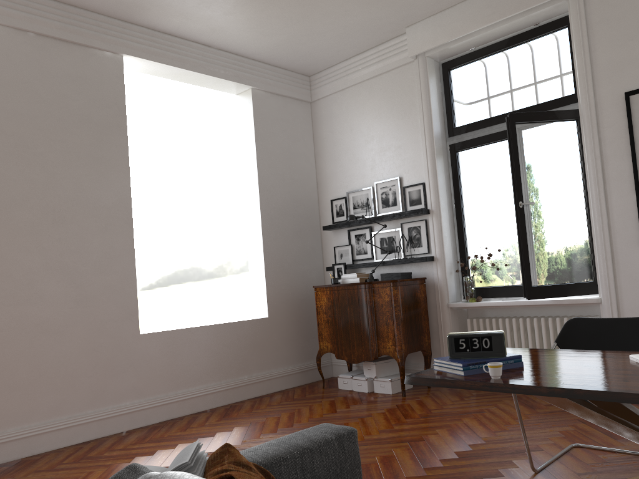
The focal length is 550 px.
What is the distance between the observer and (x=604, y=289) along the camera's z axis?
4879mm

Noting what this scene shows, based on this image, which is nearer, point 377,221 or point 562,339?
point 562,339

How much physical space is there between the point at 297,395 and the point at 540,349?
3.53m

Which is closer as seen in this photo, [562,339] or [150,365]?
[562,339]

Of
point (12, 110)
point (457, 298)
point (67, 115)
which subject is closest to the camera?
point (12, 110)

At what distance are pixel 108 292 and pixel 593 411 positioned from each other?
13.9ft

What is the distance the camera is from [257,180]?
6650 millimetres

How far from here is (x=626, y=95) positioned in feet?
15.5

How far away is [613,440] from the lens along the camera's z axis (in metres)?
3.81

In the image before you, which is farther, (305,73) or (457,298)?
(305,73)

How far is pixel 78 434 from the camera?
15.9 ft

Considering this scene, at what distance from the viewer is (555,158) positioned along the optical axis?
17.1 feet

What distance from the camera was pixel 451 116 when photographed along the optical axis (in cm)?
624

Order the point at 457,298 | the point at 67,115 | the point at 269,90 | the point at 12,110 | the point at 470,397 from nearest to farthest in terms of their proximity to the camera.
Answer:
the point at 12,110, the point at 67,115, the point at 470,397, the point at 457,298, the point at 269,90

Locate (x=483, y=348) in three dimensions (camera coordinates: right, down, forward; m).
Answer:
(0.79, 0.47, 2.67)

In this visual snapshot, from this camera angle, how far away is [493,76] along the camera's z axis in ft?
19.4

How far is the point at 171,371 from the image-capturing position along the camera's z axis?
5.58m

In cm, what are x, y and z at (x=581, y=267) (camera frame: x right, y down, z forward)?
(245, 15, 516)

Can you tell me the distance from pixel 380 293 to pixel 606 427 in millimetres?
3497

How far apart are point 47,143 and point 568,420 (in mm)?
4983

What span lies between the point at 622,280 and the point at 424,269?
2.03 metres

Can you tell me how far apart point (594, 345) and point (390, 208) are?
3.26 meters

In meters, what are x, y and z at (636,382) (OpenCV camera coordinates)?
(1.25, 0.51, 2.18)
